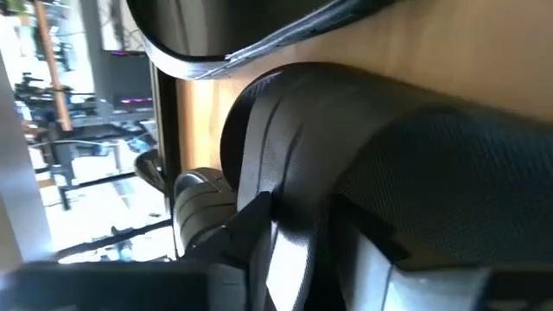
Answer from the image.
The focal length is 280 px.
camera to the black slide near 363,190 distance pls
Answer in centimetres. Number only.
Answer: 10.7
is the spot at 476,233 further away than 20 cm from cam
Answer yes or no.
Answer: No
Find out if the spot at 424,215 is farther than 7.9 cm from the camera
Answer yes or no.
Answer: Yes
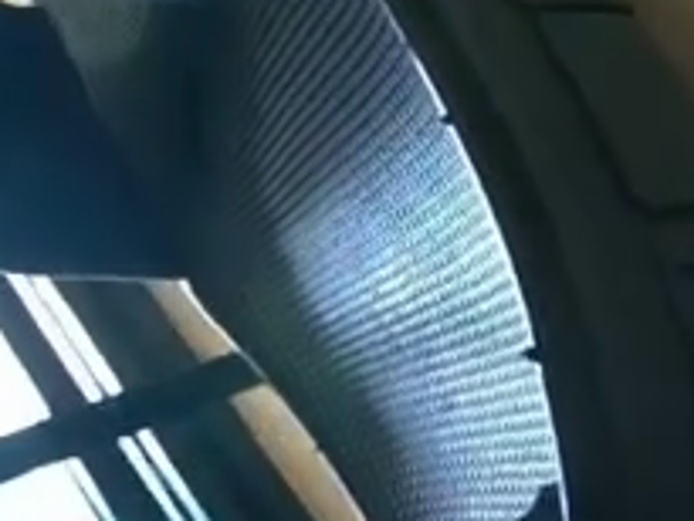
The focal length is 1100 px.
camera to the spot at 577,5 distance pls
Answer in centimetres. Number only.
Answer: 9.7
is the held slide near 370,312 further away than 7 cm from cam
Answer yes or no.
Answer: Yes
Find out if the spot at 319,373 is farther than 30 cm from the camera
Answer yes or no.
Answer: No
